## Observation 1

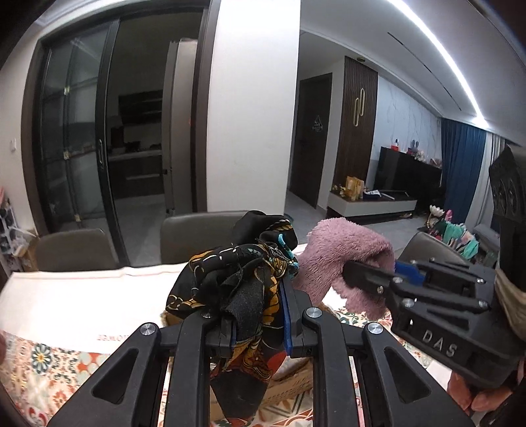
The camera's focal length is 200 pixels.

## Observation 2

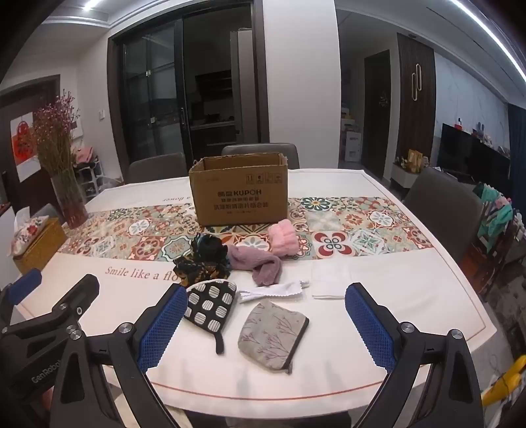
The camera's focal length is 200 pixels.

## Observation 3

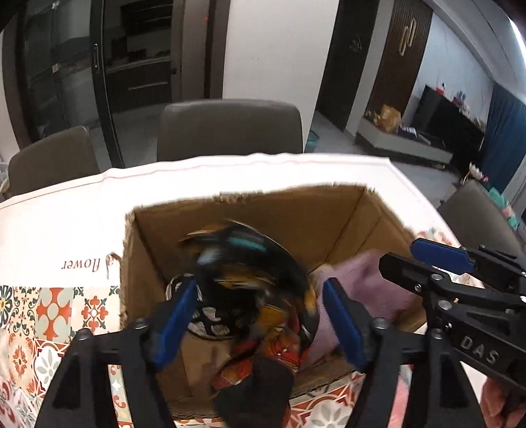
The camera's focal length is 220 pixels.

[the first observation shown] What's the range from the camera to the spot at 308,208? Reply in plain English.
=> 3.09 m.
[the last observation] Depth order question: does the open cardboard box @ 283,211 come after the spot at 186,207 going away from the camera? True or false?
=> True.
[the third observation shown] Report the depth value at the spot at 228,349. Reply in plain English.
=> I'd estimate 0.21 m.
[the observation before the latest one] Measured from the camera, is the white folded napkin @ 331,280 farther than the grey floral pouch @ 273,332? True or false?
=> True.
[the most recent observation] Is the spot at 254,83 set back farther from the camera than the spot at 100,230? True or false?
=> True.
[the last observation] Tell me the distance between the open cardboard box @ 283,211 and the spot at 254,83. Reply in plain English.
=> I get 1.15 m.
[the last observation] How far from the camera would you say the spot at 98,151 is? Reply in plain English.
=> Roughly 1.18 m.
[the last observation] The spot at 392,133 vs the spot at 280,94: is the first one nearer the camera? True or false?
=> False.
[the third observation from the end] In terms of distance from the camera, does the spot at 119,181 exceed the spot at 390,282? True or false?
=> True.
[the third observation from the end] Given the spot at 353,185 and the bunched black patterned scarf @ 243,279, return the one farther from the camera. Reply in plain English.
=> That would be the spot at 353,185.
